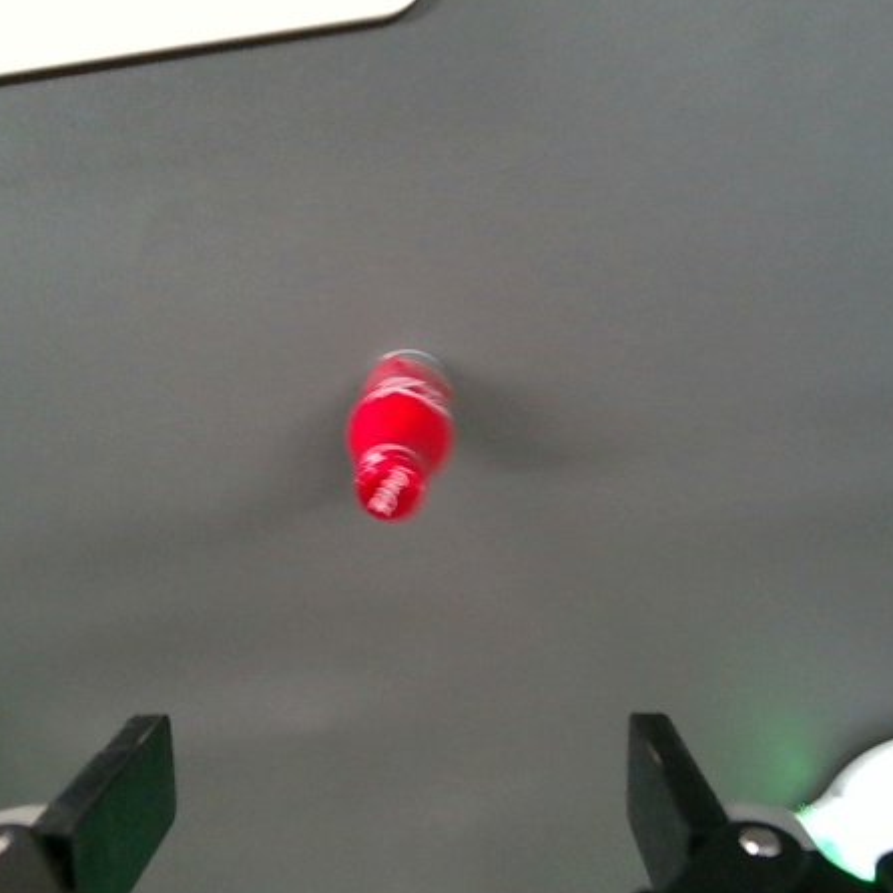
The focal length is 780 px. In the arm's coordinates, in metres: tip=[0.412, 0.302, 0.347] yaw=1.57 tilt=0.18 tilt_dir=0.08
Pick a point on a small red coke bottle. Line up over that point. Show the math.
Small red coke bottle: at (402, 426)
Where the gripper would land: (414, 434)
Gap right in the picture ≈ -0.005 m
Gap up in the picture ≈ 0.003 m
Picture right, in the arm's axes = (cos(yaw), sin(yaw)) = (cos(1.57), sin(1.57)) = (0.001, 1.000)
Picture up, in the arm's axes = (-sin(yaw), cos(yaw)) = (-1.000, 0.001)
Move = gap right * picture right + gap up * picture up = -0.005 * (0.001, 1.000) + 0.003 * (-1.000, 0.001) = (-0.003, -0.005) m
New position = tip + move = (0.412, 0.302) + (-0.003, -0.005) = (0.409, 0.297) m
Length of the move = sqrt((-0.003)^2 + (-0.005)^2) = 0.006 m
Lined up before moving (within 0.02 m)? 0.006 < 0.02, so yes
